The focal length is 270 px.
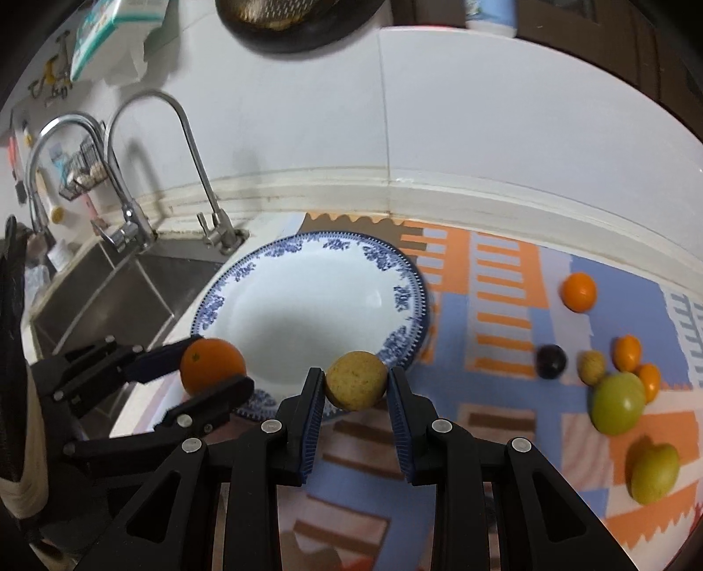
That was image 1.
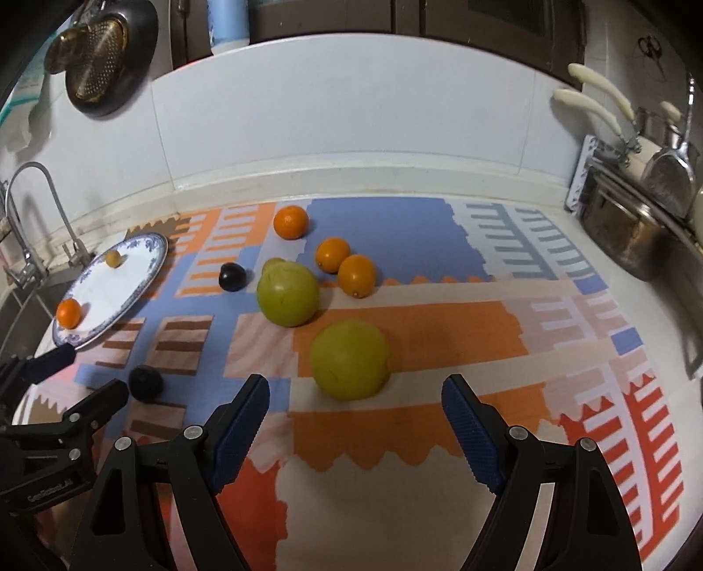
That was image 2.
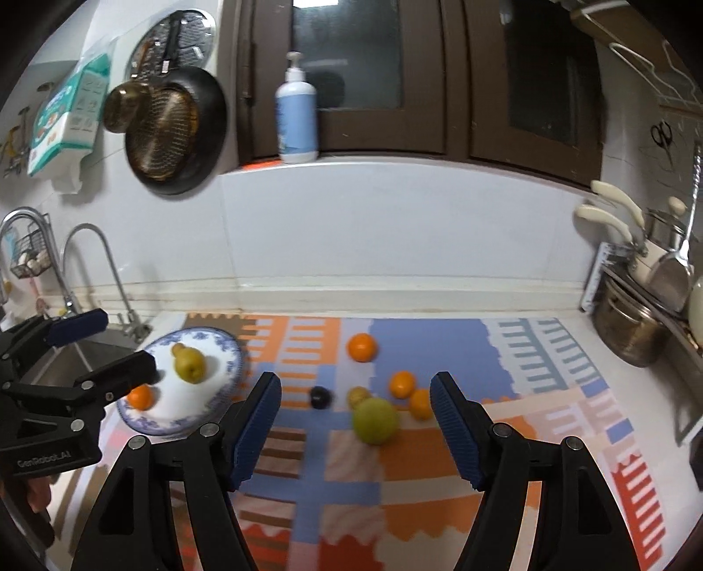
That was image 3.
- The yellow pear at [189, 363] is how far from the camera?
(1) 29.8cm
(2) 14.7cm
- (1)
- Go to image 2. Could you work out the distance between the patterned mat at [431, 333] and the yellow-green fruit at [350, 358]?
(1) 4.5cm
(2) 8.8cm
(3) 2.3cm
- (2)
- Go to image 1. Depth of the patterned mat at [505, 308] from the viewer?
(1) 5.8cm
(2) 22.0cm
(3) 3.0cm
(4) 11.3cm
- (2)
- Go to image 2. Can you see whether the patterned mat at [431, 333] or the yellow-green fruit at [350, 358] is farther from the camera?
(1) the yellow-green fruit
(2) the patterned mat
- (2)
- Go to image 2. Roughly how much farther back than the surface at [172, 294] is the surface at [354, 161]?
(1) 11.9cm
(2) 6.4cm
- (1)
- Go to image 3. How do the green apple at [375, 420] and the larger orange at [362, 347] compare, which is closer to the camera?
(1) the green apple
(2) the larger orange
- (1)
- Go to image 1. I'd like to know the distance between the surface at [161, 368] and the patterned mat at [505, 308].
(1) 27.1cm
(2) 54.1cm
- (1)
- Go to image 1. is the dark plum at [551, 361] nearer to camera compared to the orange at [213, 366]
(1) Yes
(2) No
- (2)
